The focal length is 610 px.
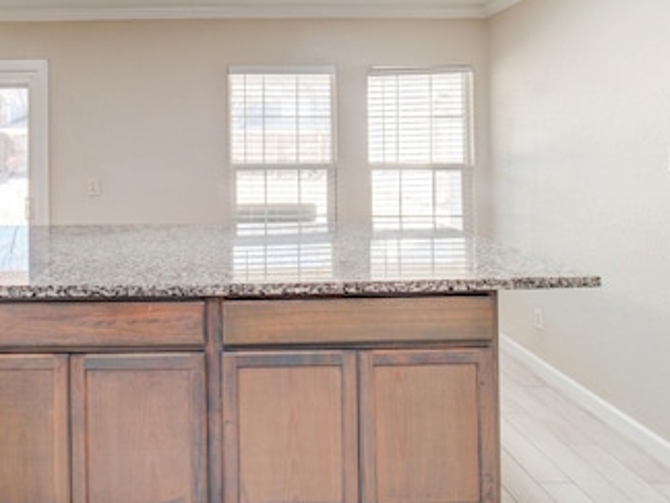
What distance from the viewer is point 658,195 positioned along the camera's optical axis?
2.96 meters

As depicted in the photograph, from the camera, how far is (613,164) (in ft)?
10.6

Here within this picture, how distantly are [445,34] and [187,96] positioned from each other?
1.91m

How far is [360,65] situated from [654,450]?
9.01 ft

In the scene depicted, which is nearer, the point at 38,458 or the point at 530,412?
the point at 38,458

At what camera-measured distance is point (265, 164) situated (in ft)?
14.2

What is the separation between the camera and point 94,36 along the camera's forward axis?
12.9 feet

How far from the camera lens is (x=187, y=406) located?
2.07 metres

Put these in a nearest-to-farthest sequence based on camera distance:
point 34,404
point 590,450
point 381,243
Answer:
point 34,404
point 381,243
point 590,450

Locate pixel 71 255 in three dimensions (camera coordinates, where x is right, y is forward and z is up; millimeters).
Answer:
(-1040, 2309, -19)

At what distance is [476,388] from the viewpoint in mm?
2231

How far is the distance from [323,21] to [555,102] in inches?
63.5

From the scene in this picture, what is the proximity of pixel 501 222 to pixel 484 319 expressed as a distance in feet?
8.03

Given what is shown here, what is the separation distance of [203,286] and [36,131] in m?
2.83

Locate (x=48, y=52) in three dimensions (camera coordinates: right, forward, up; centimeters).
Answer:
(-201, 390, 139)

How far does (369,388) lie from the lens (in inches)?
85.2

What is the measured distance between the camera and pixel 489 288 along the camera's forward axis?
6.73 feet

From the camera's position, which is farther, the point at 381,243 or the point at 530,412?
the point at 530,412

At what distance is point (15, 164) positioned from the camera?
13.3ft

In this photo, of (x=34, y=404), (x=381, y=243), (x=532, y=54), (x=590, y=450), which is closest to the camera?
(x=34, y=404)

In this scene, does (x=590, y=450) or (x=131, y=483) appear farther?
(x=590, y=450)

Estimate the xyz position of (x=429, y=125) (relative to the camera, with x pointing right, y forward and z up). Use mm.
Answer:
(656, 4498, 927)

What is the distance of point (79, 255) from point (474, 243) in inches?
62.8
